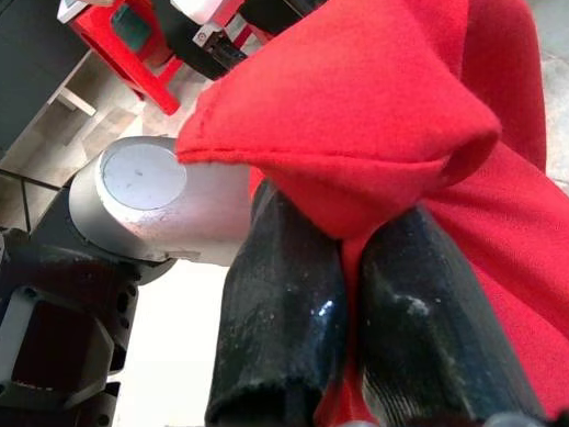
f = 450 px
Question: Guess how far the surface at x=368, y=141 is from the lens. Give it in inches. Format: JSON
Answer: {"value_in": 2.1}

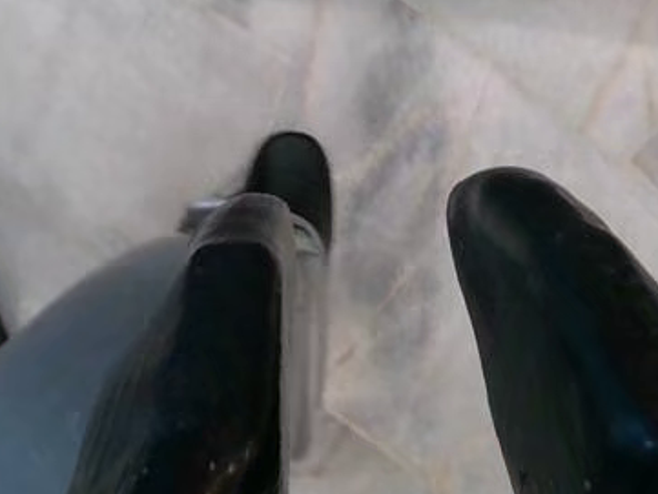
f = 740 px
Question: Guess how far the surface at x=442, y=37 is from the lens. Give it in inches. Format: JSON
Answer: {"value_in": 24.1}

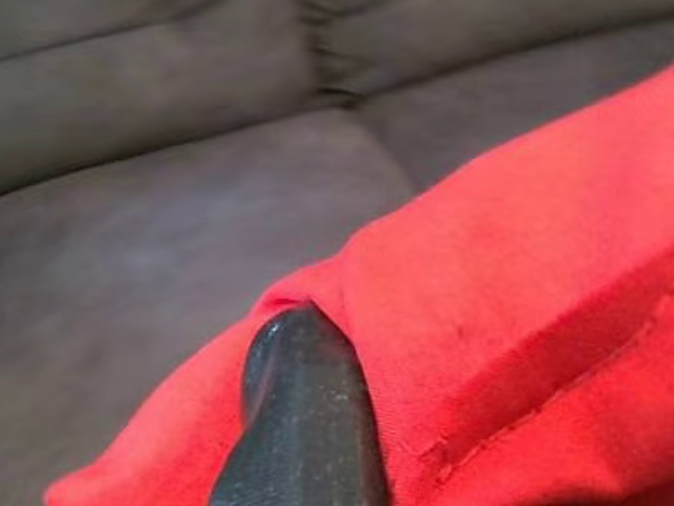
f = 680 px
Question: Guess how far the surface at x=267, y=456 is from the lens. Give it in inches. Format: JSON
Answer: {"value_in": 2.3}

